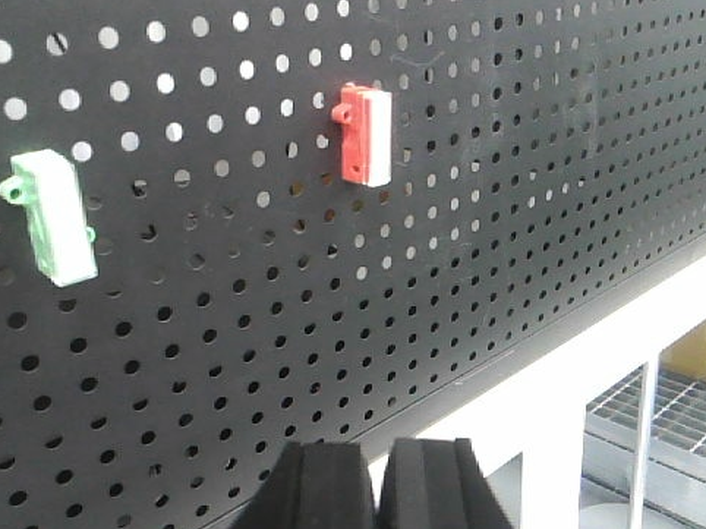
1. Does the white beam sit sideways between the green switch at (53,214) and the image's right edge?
yes
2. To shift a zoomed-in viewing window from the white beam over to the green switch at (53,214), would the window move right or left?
left
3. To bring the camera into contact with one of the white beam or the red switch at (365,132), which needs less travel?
the red switch
